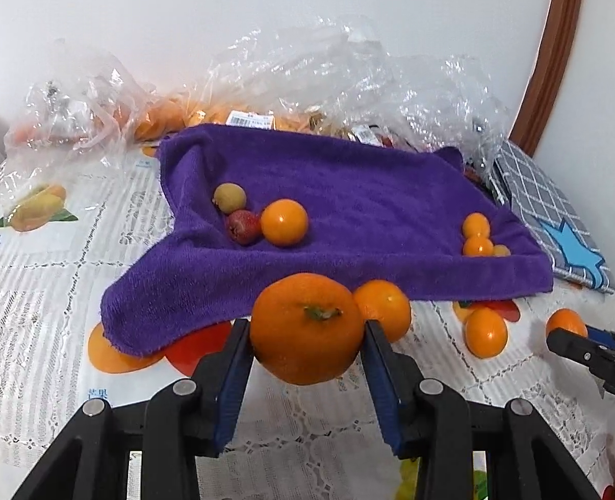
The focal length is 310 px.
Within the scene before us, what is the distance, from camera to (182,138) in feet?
0.796

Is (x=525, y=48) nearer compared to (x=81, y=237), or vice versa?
(x=81, y=237)

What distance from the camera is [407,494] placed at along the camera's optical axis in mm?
110

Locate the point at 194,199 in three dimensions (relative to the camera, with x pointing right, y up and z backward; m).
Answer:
(-0.075, 0.033, -0.197)

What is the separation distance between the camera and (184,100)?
35.7cm

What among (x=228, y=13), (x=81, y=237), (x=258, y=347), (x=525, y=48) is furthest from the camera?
(x=525, y=48)

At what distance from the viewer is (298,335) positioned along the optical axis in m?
0.103

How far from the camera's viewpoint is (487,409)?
0.230ft

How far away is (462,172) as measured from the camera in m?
0.404

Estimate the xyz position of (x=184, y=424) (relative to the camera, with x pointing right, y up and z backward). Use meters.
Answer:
(-0.031, -0.044, -0.066)

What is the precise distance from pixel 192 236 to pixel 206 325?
1.94 inches

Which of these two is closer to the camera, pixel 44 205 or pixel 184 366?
pixel 184 366

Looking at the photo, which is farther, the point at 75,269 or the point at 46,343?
the point at 75,269

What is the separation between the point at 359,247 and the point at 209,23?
38.3cm

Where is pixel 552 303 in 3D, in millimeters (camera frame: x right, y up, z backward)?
(266, -59, -261)

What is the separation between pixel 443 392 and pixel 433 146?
0.423 meters

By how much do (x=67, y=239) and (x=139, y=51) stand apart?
12.93 inches

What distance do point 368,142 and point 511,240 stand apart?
0.219m

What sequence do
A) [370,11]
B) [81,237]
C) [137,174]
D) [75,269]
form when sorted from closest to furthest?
[75,269], [81,237], [137,174], [370,11]

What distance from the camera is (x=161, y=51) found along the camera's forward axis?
35.1cm

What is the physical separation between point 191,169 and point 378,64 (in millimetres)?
350

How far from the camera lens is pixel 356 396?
0.152 m

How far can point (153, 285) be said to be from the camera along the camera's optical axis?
139 mm
